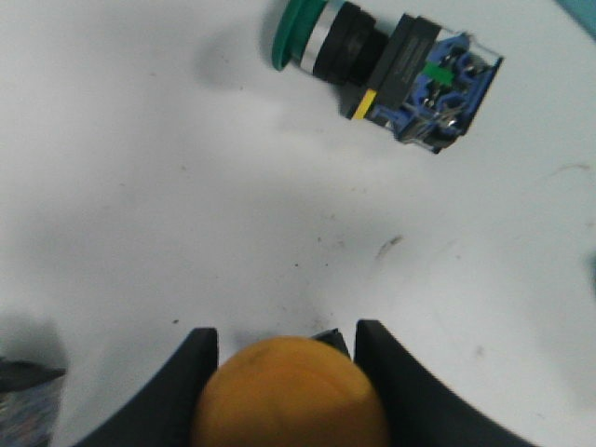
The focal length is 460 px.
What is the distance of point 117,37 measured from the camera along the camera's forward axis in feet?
0.648

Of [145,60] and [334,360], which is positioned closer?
[334,360]

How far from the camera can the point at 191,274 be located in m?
0.189

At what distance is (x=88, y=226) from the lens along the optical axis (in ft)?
0.625

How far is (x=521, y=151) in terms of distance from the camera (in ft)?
0.648

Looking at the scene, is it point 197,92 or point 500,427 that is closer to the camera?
point 500,427

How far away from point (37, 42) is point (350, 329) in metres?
0.178

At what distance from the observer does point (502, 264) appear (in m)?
0.195

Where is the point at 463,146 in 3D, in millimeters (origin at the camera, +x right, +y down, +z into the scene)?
(70, -25, 196)

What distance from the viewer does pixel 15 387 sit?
0.516 ft

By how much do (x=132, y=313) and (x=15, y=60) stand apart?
0.385 ft

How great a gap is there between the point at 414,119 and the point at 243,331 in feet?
0.349

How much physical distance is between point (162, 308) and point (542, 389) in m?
0.160

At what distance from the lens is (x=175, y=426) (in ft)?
0.252

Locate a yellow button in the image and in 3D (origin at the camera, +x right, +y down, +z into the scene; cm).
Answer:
[291, 396], at (-0.1, 3.5, 8.6)

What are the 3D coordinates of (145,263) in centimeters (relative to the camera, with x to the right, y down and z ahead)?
(-6.3, 2.4, 18.9)

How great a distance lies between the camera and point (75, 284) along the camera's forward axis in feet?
0.617

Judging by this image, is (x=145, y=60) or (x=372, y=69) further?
(x=145, y=60)
